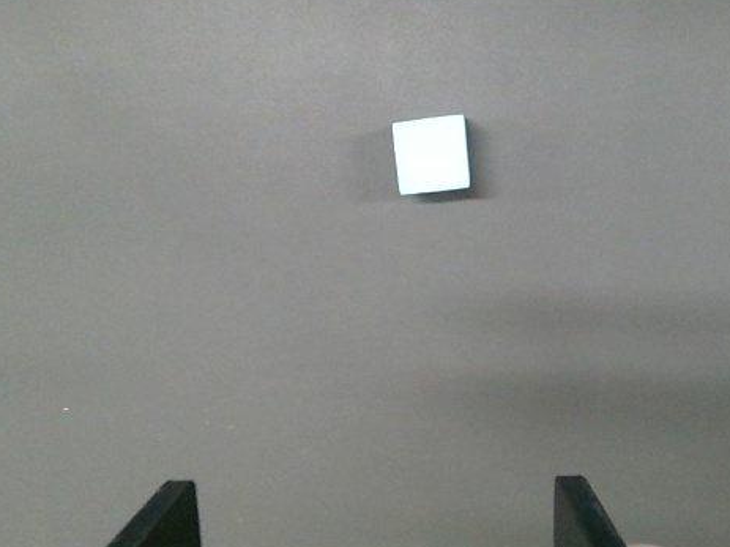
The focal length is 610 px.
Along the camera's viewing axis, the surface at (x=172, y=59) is 58.3 cm out.
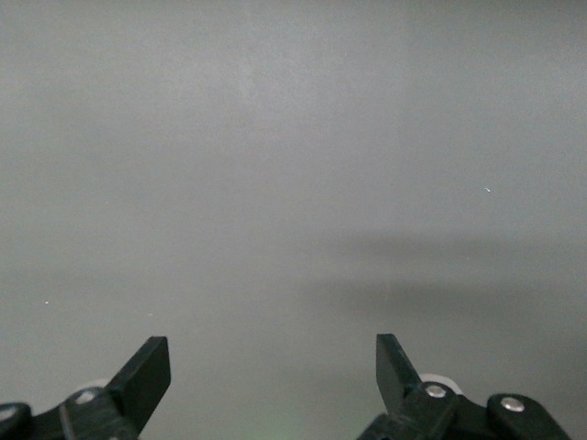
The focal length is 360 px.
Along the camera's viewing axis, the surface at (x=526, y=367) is 53.0 cm out.
